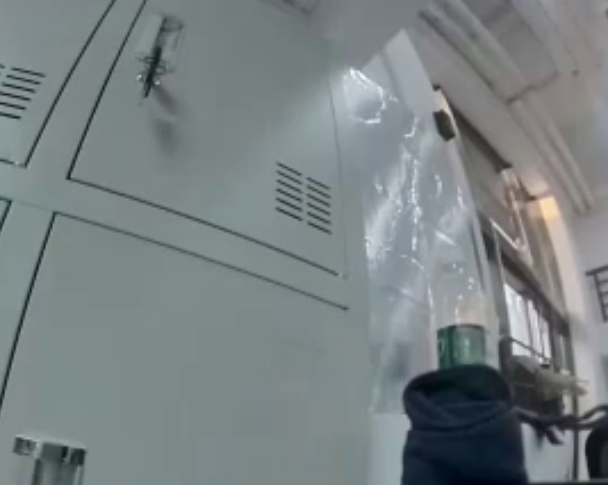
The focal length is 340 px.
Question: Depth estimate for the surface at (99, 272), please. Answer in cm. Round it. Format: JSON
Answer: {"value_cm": 19}

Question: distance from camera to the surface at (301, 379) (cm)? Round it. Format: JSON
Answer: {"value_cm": 26}

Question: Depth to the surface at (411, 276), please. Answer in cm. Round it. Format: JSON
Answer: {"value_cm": 55}

